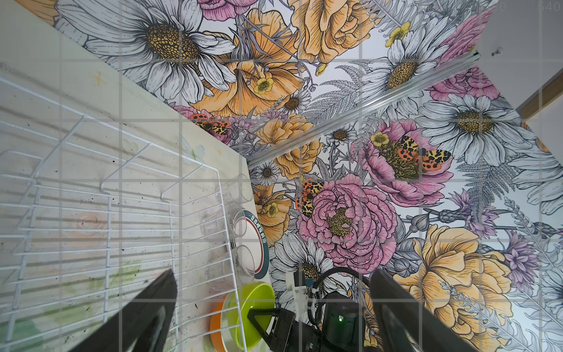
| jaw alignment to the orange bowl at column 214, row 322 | Left: 11.8 centimetres, then down: 35.5 centimetres |
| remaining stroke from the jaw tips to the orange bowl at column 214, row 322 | 16.9 centimetres |
